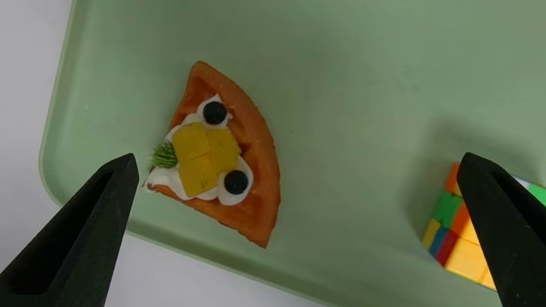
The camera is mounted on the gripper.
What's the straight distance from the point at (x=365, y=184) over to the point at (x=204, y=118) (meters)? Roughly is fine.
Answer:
Roughly 0.11 meters in a straight line.
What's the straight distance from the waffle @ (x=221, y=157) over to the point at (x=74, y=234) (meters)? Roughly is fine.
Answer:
Roughly 0.14 meters in a straight line.
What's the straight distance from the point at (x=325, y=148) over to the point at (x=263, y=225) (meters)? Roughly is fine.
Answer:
Roughly 0.06 meters in a straight line.
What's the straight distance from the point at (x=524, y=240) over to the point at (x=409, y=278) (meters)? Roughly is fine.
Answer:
Roughly 0.19 meters in a straight line.
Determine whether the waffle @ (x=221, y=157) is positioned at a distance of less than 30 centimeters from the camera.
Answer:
yes
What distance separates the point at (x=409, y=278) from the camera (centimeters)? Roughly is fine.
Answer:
Roughly 26 centimeters.
